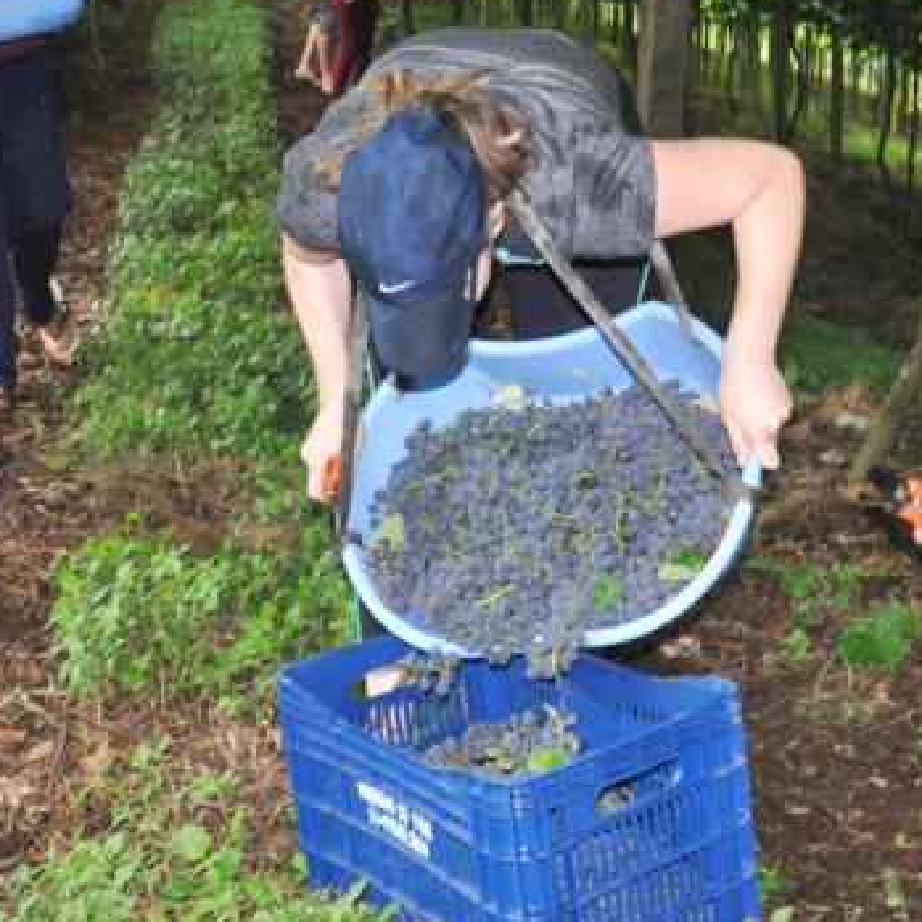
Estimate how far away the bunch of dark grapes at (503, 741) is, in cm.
298.8
